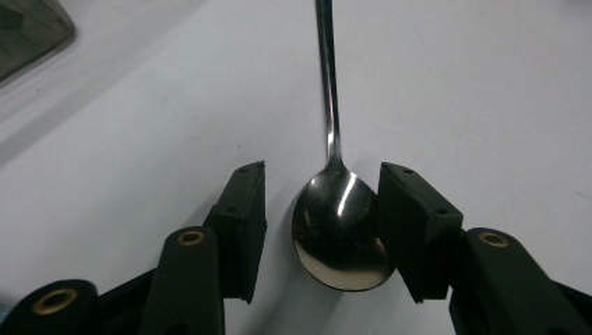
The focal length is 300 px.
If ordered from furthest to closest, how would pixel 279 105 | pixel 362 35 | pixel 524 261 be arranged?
1. pixel 362 35
2. pixel 279 105
3. pixel 524 261

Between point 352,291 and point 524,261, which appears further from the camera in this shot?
point 352,291

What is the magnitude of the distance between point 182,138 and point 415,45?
128 mm

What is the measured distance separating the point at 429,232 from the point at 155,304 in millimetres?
57

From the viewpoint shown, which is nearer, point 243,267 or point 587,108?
point 243,267

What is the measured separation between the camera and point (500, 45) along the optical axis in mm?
167

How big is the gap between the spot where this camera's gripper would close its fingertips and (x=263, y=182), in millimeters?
24

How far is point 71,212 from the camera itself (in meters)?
0.11

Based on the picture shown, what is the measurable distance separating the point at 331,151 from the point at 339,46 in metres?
0.06

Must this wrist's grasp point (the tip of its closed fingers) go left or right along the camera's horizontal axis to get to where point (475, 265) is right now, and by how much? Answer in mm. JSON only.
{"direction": "right", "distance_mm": 26}

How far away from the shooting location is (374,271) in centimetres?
9.8

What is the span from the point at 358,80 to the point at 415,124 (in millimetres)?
35

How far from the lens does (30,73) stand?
13.2 centimetres

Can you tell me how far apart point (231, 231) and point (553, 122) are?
0.547 ft

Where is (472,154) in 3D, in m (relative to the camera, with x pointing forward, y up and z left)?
(0.137, 0.006, -0.080)

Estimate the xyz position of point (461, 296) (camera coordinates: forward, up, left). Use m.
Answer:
(0.064, -0.028, -0.035)

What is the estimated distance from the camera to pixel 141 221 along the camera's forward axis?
0.11 meters

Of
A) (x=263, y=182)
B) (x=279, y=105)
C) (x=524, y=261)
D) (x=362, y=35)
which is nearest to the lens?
(x=524, y=261)

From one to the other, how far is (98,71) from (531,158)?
0.661 ft

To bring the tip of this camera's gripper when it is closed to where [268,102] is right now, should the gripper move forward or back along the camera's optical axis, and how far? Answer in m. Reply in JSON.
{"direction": "forward", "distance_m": 0.024}

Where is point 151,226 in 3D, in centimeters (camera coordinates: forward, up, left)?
(11.1, -2.2, 5.3)

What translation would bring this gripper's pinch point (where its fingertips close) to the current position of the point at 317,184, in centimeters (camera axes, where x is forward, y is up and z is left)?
(-1.0, 0.2, 0.2)

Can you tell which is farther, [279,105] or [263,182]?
[279,105]

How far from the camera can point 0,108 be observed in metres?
0.12

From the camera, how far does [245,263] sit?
71mm

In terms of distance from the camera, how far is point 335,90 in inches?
5.66

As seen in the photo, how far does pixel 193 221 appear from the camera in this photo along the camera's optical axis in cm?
11.4
